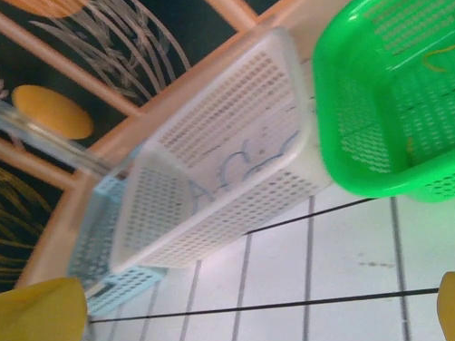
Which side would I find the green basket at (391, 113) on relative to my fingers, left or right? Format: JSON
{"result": "right"}
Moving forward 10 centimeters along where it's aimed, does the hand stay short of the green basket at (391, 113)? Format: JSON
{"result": true}
